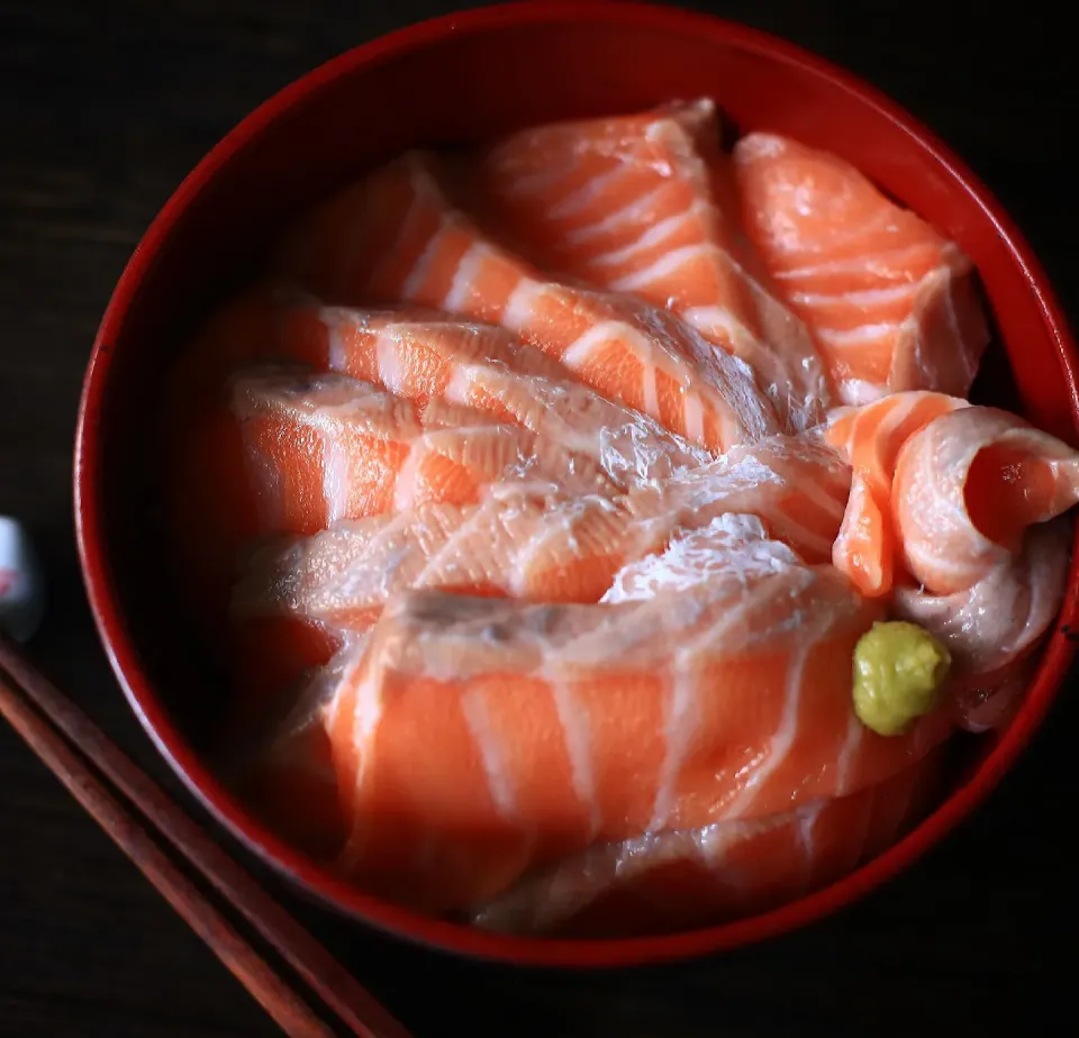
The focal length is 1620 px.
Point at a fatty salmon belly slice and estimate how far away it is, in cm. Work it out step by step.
Position in the image: (594, 727)
Edge pixels: (342, 772), (944, 713)
Size in the image = sqrt((944 - 342)^2 + (772 - 713)^2) = 605 px
Actual size ≈ 7.9 cm
Depth = focal length * actual size / size in the image = 1620 * 7.9 / 605 = 21.2 cm
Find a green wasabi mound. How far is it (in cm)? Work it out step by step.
Position in the image: (897, 675)
Edge pixels: (879, 734), (914, 624)
Size in the image = sqrt((914 - 879)^2 + (734 - 624)^2) = 115 px
Actual size ≈ 1.5 cm
Depth = focal length * actual size / size in the image = 1620 * 1.5 / 115 = 21.1 cm
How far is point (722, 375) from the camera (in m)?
0.23
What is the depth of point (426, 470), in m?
0.22
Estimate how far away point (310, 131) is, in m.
0.24
